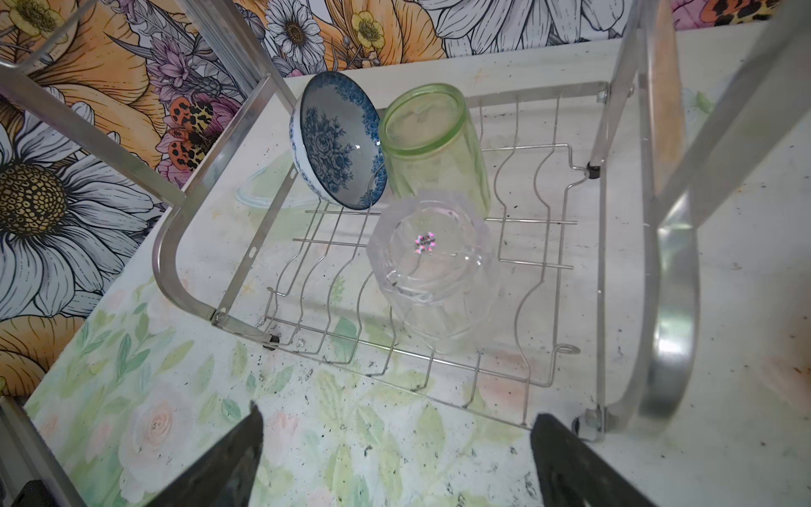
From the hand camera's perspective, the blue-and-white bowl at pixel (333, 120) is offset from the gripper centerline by 8.3 cm up.
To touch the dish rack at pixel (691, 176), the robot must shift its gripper 9.4 cm right, 7.1 cm up and 3.0 cm forward.
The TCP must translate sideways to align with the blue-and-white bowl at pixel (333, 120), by 6.4 cm left.
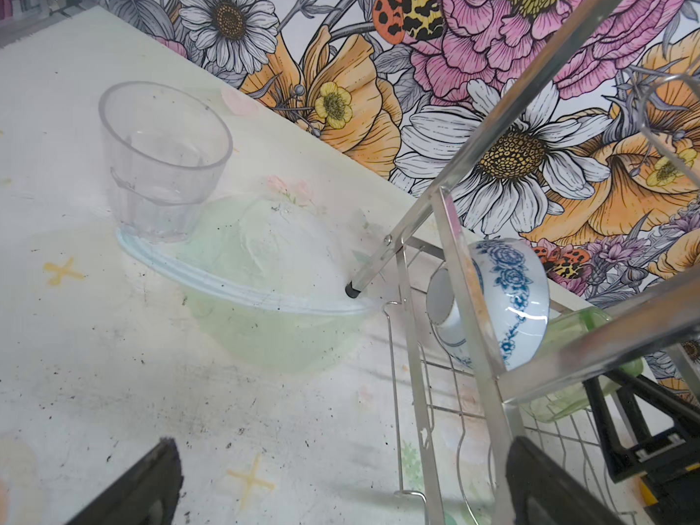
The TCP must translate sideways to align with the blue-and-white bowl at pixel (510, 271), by 12.9 cm right.
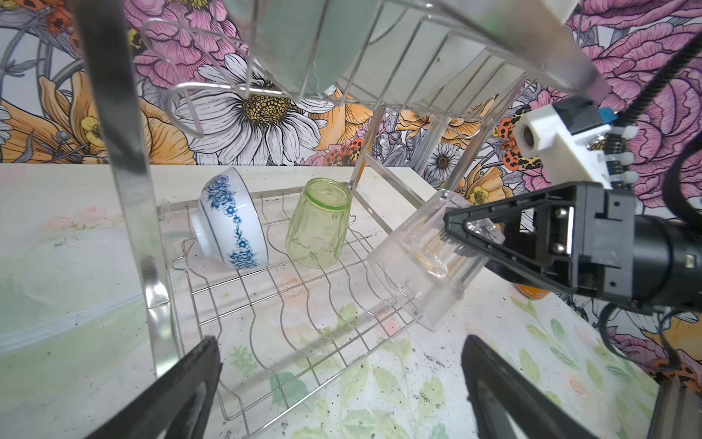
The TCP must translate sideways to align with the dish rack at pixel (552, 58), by 8.6 cm right.
